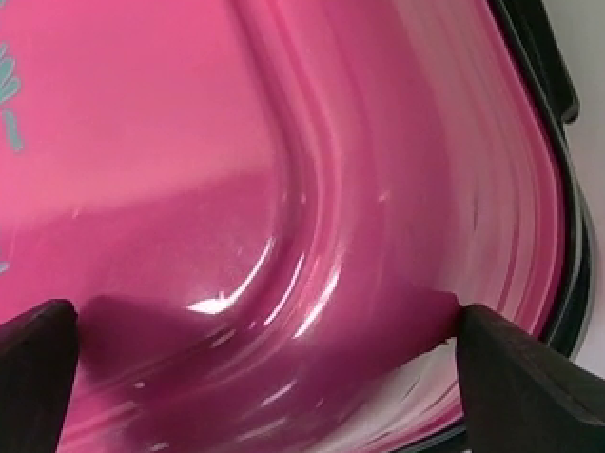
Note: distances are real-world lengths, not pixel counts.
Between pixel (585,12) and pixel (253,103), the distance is 25.7 centimetres.
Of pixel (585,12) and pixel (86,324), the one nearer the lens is pixel (86,324).
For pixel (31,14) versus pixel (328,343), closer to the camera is pixel (328,343).
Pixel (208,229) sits 13.4 centimetres from the camera.
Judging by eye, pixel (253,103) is 13.0 centimetres from the camera.
